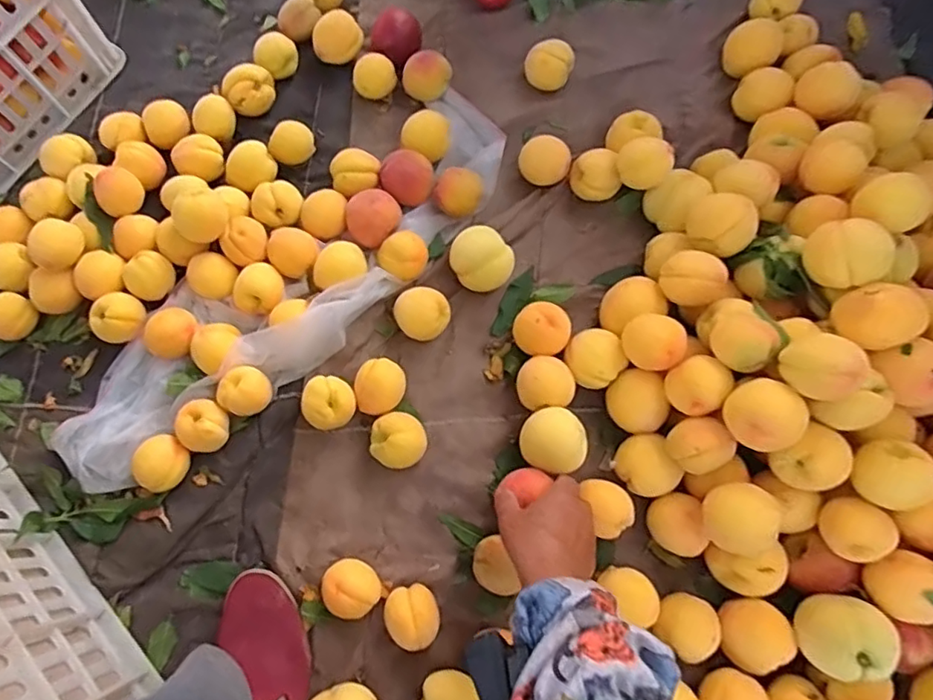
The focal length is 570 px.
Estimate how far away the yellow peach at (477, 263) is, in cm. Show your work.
Edge pixels: (481, 225), (481, 293)
Actual size ≈ 7.9 cm
Size in pixels = 293 − 225 = 68 px
Distance from the camera = focal length × actual size / size in pixels = 570 × 7.9 / 68 = 66.2 cm
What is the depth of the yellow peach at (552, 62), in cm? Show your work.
Edge pixels: (549, 38), (549, 93)
Actual size ≈ 6.9 cm
Size in pixels = 93 − 38 = 55 px
Distance from the camera = focal length × actual size / size in pixels = 570 × 6.9 / 55 = 71.5 cm
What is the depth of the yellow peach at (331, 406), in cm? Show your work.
Edge pixels: (300, 403), (356, 403)
Actual size ≈ 6.2 cm
Size in pixels = 356 − 300 = 56 px
Distance from the camera = focal length × actual size / size in pixels = 570 × 6.2 / 56 = 63.1 cm
